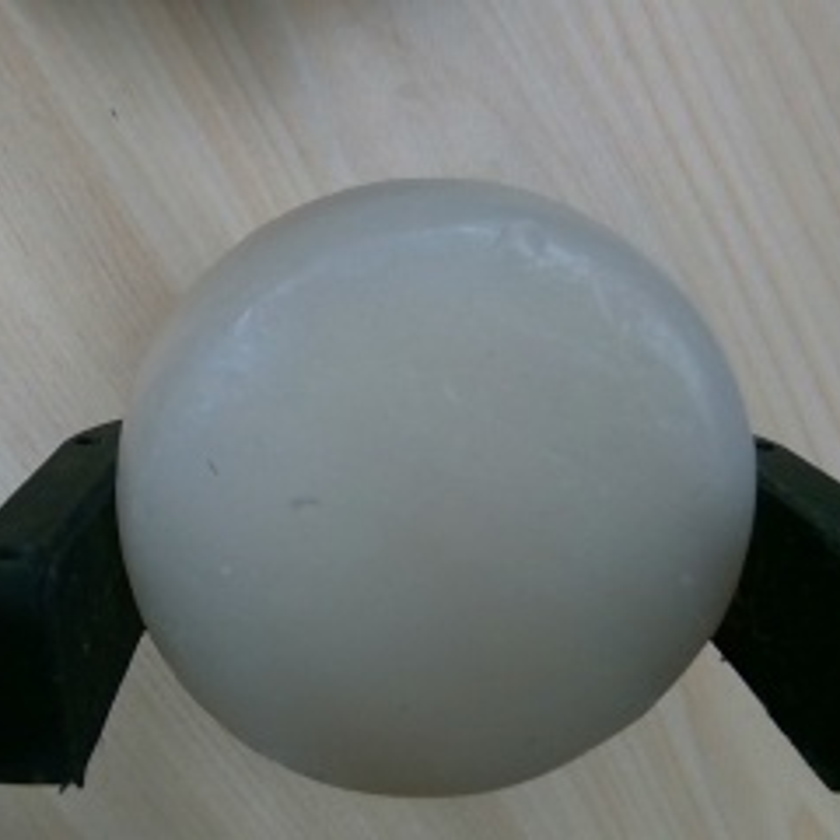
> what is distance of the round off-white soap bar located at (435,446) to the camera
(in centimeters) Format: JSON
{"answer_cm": 7}
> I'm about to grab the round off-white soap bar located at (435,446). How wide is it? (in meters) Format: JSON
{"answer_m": 0.06}
